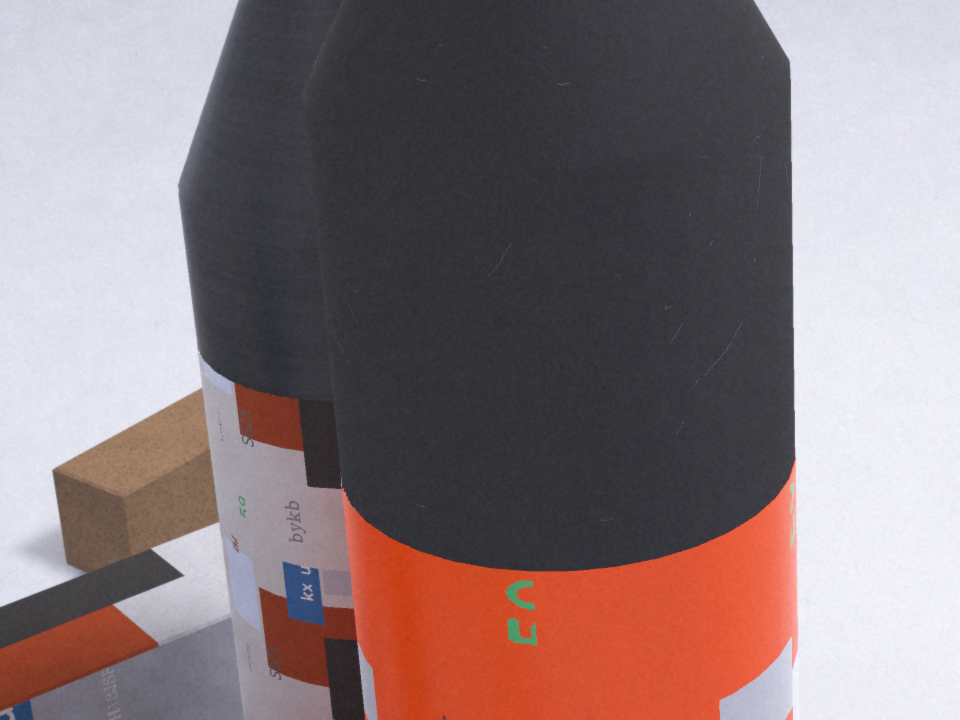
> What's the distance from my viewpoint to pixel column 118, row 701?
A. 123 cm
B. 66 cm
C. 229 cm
B.
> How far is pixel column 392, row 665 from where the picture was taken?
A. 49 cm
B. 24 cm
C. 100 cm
A.
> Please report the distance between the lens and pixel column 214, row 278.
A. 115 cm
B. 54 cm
B.
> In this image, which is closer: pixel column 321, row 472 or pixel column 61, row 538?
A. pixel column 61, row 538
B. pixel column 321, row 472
B.
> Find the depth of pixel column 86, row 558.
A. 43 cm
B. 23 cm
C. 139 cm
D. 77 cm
D.
